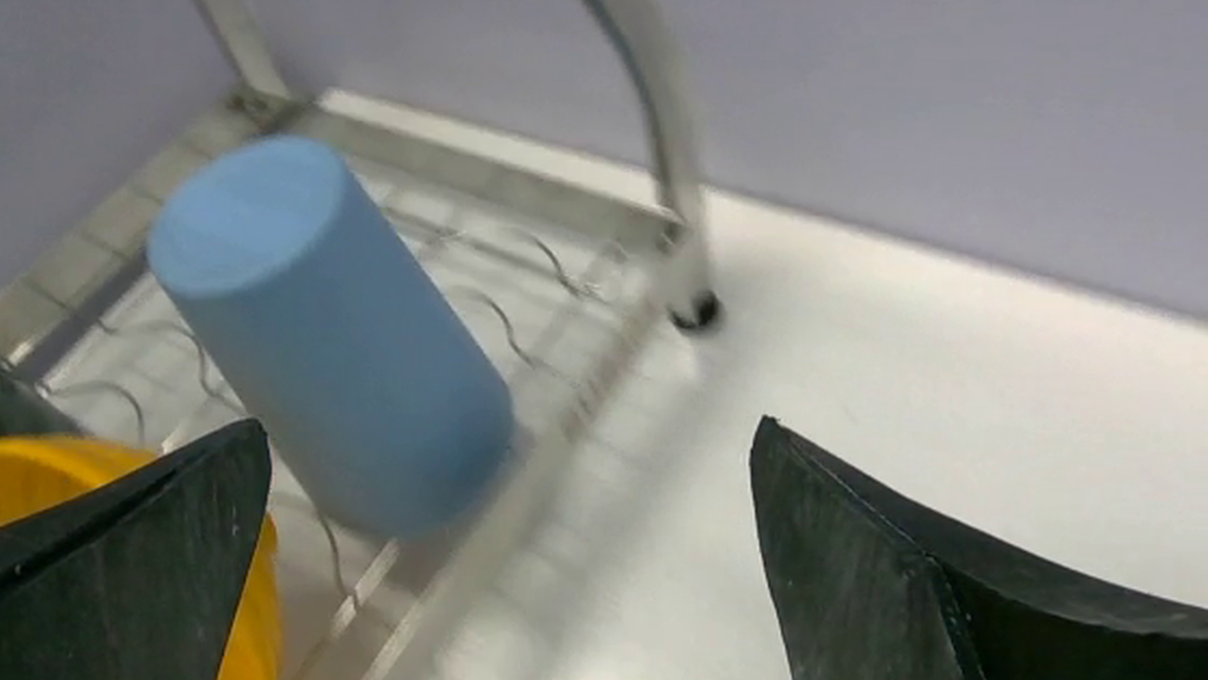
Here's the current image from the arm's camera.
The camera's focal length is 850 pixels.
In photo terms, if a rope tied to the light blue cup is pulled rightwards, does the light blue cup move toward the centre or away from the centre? toward the centre
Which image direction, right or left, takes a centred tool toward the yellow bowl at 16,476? left
